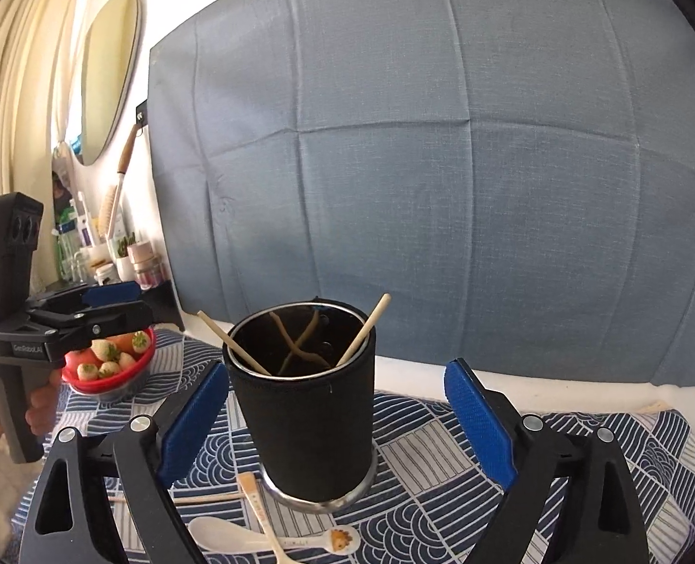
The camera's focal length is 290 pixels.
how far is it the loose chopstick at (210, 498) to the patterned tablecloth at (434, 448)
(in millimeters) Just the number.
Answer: 231
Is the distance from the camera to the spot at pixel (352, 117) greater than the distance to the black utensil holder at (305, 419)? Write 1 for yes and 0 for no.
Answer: 1
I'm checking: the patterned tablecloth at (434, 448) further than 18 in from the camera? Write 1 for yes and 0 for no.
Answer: 0
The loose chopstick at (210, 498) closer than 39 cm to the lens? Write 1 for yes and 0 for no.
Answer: 1
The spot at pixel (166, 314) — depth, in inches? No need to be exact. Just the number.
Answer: 22
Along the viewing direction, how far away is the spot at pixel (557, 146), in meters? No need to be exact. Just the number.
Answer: 0.22
